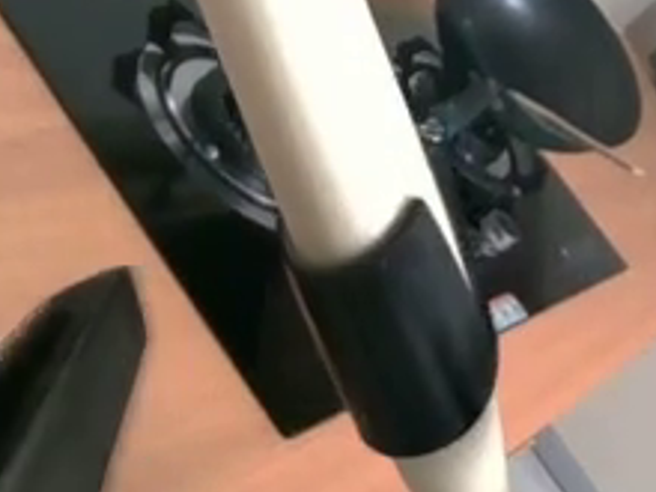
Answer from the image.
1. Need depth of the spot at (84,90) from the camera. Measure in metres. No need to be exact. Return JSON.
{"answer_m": 0.70}
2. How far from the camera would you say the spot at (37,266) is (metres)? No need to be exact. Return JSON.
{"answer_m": 0.57}
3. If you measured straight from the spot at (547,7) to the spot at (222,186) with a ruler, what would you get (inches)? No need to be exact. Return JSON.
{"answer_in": 18}
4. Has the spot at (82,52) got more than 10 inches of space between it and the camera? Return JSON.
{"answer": true}
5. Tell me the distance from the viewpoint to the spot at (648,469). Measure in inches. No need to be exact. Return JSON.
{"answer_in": 71}
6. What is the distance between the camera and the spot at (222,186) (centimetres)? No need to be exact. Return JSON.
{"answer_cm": 73}
